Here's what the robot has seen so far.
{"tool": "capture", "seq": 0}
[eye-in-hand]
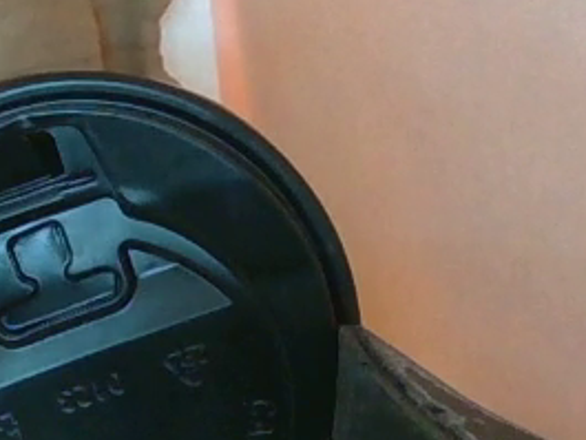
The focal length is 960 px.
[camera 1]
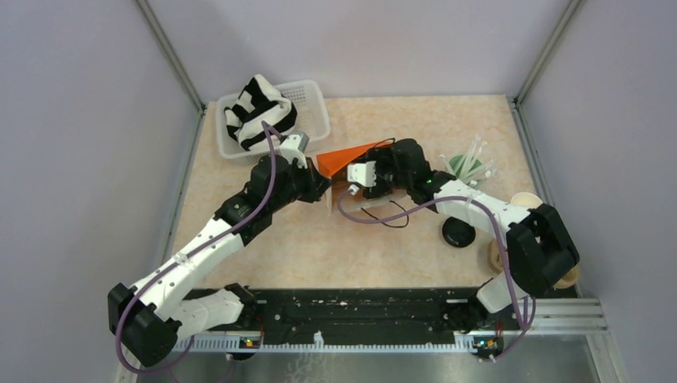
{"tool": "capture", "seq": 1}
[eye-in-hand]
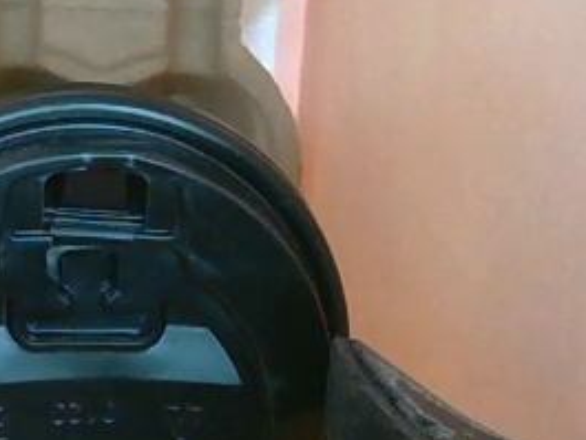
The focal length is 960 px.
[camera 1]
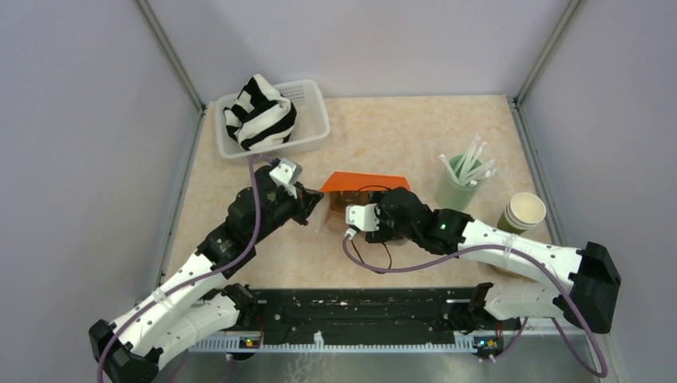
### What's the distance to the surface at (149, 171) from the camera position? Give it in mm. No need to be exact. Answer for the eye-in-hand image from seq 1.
140 mm

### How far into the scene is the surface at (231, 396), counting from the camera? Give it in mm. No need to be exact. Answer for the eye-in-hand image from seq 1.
149 mm

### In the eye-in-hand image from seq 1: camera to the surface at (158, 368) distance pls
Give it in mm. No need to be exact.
146 mm

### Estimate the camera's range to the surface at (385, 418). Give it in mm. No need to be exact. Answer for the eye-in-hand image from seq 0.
132 mm

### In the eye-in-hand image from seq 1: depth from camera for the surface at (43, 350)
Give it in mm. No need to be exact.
141 mm

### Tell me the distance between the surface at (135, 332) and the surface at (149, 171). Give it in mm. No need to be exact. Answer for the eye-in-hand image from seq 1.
25 mm

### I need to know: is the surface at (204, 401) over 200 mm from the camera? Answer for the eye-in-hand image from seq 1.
No

